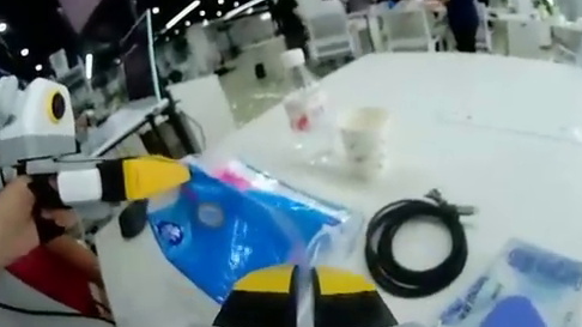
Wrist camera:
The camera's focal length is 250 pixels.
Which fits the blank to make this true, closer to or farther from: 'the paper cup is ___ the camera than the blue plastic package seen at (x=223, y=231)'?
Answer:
farther from
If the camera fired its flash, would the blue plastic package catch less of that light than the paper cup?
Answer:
no
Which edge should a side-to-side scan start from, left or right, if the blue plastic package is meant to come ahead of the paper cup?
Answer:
left
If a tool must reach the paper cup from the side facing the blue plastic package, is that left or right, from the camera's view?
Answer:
left
